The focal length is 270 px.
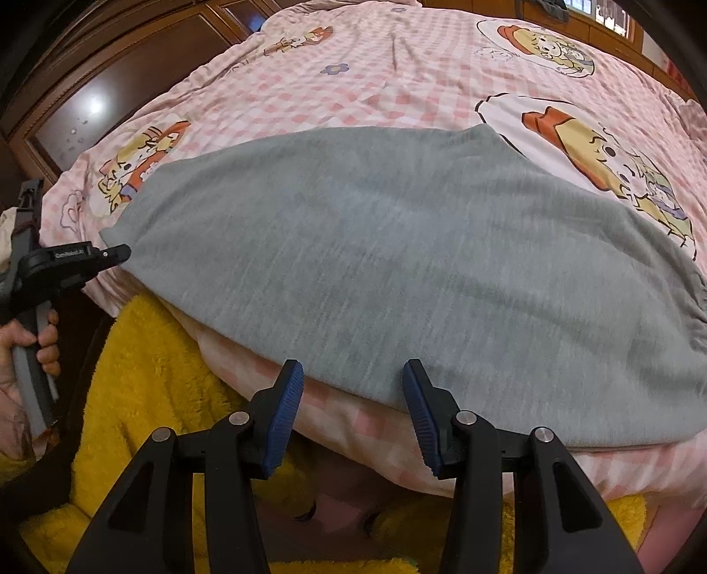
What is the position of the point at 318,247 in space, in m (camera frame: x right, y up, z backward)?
(-0.022, 0.031, -0.164)

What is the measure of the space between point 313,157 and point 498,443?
0.726ft

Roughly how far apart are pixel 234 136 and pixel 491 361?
0.349 m

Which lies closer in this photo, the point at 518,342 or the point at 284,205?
the point at 518,342

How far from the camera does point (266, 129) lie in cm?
26.4

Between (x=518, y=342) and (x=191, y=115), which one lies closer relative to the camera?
(x=518, y=342)

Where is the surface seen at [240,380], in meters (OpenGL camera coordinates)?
(-0.081, -0.059, -0.175)

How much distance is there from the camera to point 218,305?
16.3cm

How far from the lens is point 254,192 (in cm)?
19.7

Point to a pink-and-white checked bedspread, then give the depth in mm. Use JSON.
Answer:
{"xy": [398, 88], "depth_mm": 259}

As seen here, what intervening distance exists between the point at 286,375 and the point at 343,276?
0.069m

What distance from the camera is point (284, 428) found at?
0.270 ft

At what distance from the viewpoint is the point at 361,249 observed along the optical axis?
158 mm

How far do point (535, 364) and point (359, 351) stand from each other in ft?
0.303

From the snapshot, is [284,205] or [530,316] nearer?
[530,316]

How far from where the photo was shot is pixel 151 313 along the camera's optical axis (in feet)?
0.716

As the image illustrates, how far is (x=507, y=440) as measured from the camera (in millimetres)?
66

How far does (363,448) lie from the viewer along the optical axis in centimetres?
14.3
